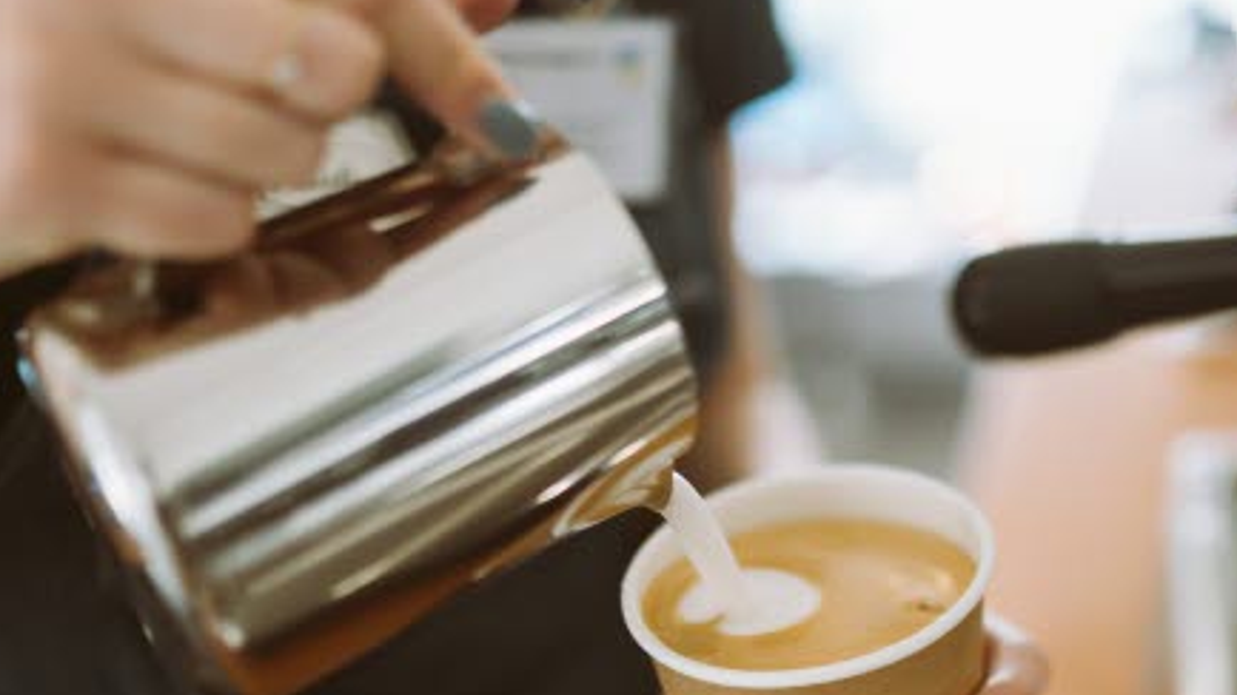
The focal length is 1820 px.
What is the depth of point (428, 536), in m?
0.315
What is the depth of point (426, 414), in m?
0.308
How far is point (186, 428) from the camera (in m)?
0.289
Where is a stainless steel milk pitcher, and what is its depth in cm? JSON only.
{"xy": [366, 405], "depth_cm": 30.2}
